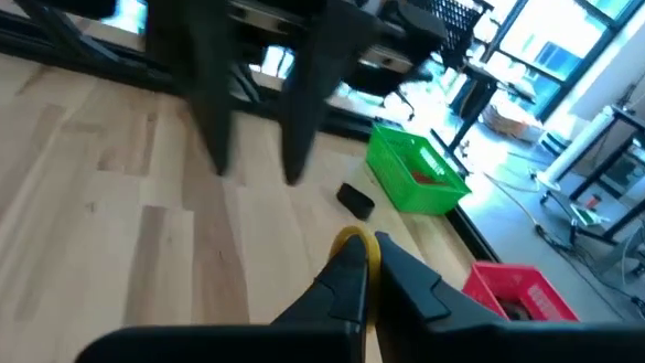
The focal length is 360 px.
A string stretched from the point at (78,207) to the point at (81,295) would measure 0.085 meters.
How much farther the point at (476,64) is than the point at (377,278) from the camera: 2.594 meters.
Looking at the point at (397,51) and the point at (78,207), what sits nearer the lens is the point at (397,51).
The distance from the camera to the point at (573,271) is 2.381 meters.
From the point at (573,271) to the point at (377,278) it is 2.942 meters.
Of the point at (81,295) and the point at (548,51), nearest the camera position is the point at (81,295).
